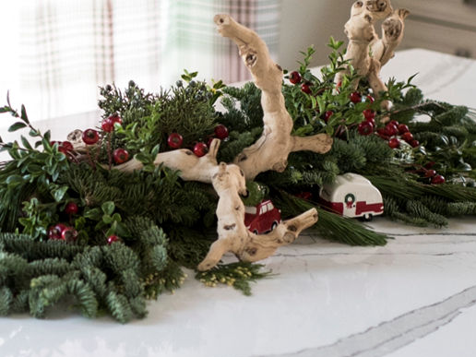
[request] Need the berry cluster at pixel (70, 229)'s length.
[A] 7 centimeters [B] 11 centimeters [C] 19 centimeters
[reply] A
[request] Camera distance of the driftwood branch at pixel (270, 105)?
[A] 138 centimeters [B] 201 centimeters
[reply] B
